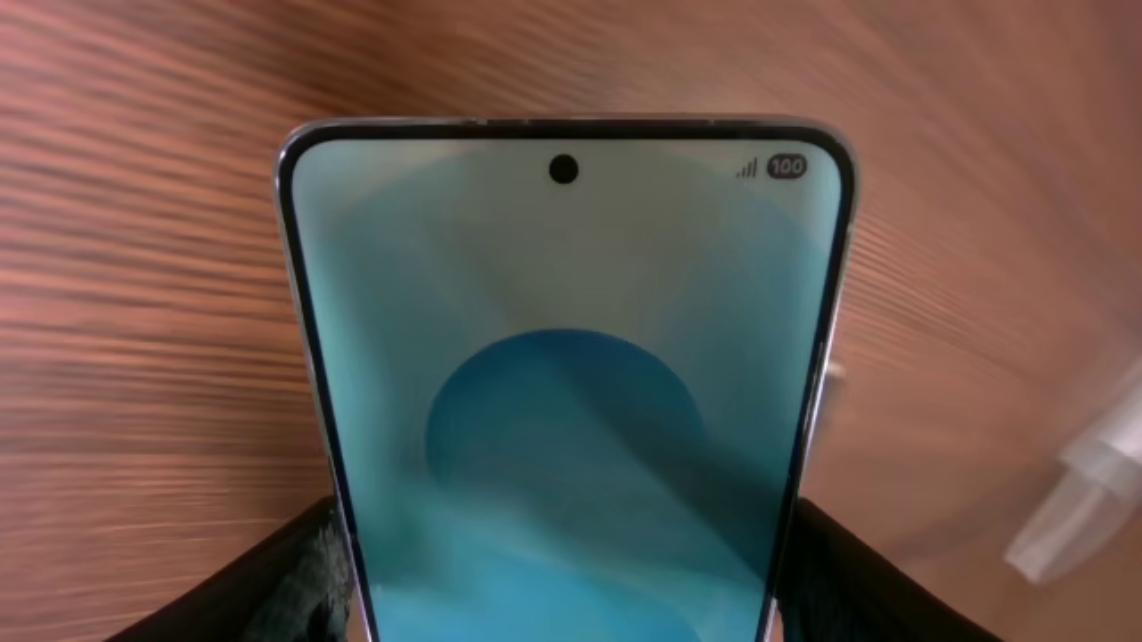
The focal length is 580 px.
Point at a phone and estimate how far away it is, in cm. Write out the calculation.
Location: (564, 275)
Edges: (313, 380), (819, 380)
Size in the image = 819 − 313 = 506 px
Physical size ≈ 6.8 cm
Distance from the camera = focal length × physical size ÷ size in the image = 580 × 6.8 ÷ 506 = 7.8 cm
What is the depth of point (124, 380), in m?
0.092
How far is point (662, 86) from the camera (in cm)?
11.2
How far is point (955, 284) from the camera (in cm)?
20.7
